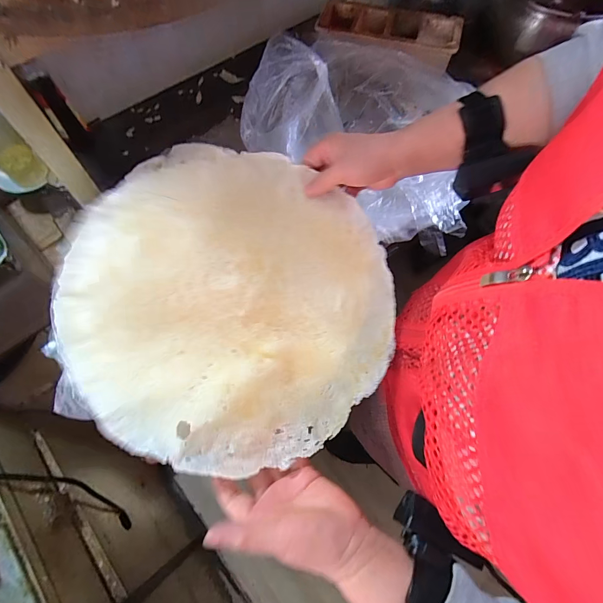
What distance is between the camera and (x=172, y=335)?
0.37 meters

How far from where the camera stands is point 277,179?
0.41 meters

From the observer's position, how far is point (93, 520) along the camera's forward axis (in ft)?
2.09

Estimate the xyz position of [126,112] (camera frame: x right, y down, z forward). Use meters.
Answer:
(-0.370, -0.400, 0.717)

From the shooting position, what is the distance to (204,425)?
1.019ft

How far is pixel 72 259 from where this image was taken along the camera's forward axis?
361 mm

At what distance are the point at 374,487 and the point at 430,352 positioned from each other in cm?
96.5

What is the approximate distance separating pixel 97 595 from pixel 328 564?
0.52 meters

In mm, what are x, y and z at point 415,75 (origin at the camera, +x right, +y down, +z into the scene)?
(232, -461, 692)

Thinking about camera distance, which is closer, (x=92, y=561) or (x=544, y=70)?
(x=544, y=70)

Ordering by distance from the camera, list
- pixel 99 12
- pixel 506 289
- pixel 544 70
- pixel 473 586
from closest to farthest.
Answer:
pixel 506 289
pixel 473 586
pixel 99 12
pixel 544 70

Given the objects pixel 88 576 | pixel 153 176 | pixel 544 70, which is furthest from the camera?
pixel 88 576

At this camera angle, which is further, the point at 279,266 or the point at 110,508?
the point at 110,508

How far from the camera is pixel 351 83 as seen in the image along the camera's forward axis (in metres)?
0.71

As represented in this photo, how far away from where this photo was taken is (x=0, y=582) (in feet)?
1.48

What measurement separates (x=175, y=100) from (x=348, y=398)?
2.427ft

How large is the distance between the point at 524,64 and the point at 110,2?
0.38 meters

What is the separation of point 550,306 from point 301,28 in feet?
3.30

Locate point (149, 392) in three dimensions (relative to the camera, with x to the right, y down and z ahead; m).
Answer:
(-0.149, 0.089, 0.332)

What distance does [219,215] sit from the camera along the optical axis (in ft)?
1.31

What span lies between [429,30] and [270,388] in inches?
33.66

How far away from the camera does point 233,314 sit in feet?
1.27
